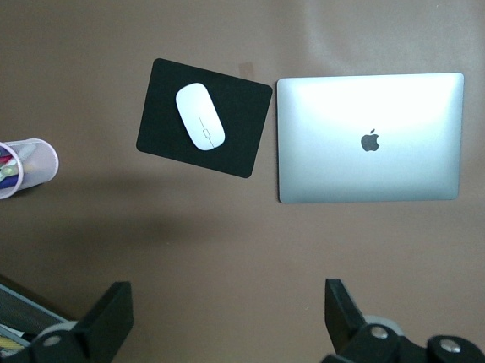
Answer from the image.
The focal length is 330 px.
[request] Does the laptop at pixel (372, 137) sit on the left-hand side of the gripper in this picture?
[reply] Nope
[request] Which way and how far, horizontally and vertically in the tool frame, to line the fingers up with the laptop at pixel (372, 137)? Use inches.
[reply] It's 8.3 in right and 2.9 in up in the gripper's frame.
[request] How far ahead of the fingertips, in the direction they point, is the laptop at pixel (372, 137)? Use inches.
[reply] 15.3 in more.
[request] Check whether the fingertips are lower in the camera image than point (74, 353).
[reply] Nope.
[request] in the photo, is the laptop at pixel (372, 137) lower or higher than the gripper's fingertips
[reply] In the photo, the laptop at pixel (372, 137) appears higher than the gripper's fingertips.
